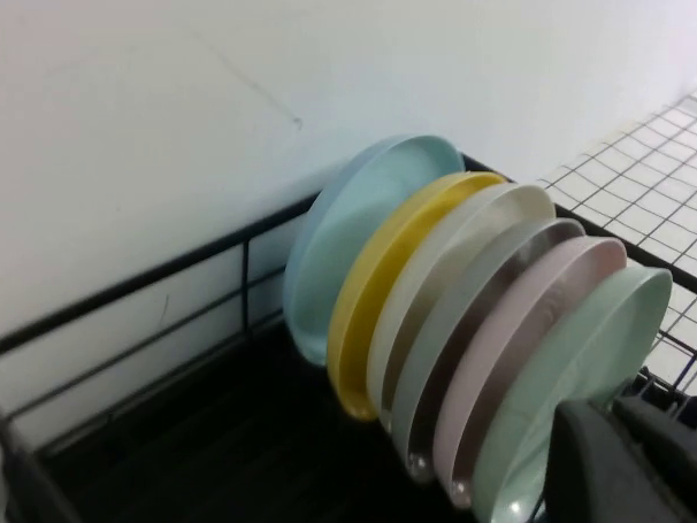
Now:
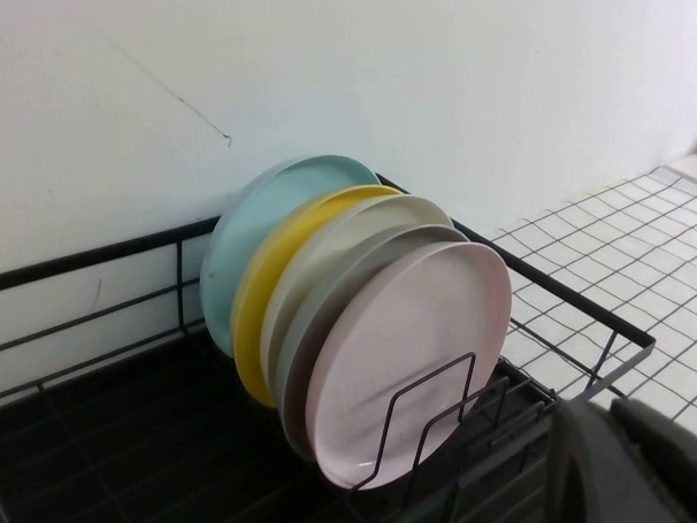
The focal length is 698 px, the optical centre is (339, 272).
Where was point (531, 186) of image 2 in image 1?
[573, 133]
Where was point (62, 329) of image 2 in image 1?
[129, 351]
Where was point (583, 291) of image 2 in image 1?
[642, 244]
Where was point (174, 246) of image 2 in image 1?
[240, 247]
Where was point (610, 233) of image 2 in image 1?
[651, 177]
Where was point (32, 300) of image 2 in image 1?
[99, 326]
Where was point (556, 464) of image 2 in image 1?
on the gripper
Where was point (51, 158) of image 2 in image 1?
[120, 171]
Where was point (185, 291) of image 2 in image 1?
[250, 292]
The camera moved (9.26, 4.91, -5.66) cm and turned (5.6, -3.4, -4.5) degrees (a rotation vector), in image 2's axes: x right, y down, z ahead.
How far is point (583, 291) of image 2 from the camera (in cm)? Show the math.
In image 1: (642, 244)
Lens distortion: small
Without the rotation = (642, 244) rotated by (-5.6, 3.4, 4.5) degrees = (692, 339)
Parallax in x = 692 − 583 = 109 px
Pixels from centre = 692 − 339 = 353 px
Depth = (focal length × move right − pixels from centre × move ahead) ÷ parallax = (698 × 9.26 − 353 × (-5.66)) ÷ 109 = (6463.48 − (-1997.98)) ÷ 109 = 8461.46 ÷ 109 = 77.6 cm
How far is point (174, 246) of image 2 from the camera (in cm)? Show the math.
In image 1: (240, 247)
Lens distortion: small
Without the rotation = (240, 247) rotated by (-5.6, 3.4, 4.5) degrees = (281, 309)
Parallax in x = 281 − 174 = 107 px
Pixels from centre = 281 − 339 = -58 px
Depth = (focal length × move right − pixels from centre × move ahead) ÷ parallax = (698 × 9.26 − (-58) × (-5.66)) ÷ 107 = (6463.48 − 328.28) ÷ 107 = 6135.2 ÷ 107 = 57.3 cm
